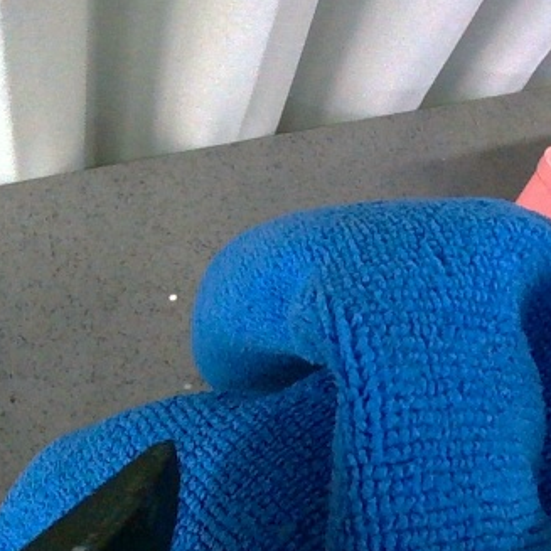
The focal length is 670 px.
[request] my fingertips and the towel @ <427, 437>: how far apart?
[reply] The towel @ <427, 437> is 1.7 cm away.
